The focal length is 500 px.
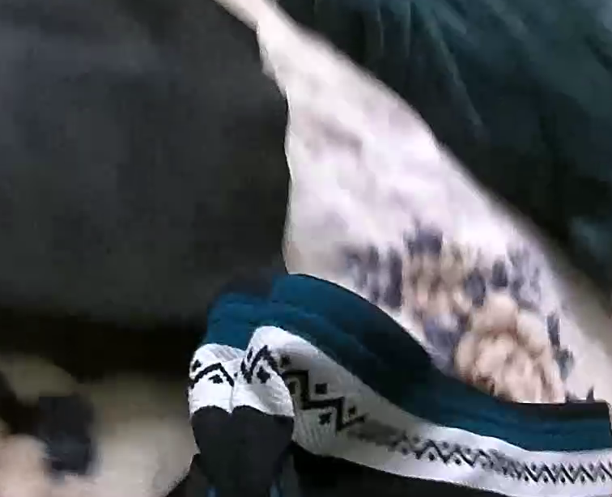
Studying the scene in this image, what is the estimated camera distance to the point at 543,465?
0.551ft

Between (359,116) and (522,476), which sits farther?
(359,116)

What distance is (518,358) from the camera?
0.304m

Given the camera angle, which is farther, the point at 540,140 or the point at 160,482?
the point at 540,140

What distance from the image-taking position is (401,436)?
154mm

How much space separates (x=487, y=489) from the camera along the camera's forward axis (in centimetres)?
16.1

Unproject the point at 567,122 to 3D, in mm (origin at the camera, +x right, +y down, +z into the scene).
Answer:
(202, -103, 337)

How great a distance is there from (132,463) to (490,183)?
0.311m

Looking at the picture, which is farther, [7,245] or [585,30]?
[585,30]

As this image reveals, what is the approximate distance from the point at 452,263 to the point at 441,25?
199 mm

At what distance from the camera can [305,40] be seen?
36.1 cm

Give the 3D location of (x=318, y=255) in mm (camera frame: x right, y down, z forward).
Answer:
(7, 3, 259)

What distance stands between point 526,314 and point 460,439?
0.200 metres

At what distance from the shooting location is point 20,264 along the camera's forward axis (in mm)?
134

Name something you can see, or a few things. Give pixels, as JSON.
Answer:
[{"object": "patterned garment", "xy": [396, 388]}]

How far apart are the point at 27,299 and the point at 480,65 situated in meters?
0.347

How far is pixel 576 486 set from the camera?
0.166 m

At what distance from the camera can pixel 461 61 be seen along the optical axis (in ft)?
1.157
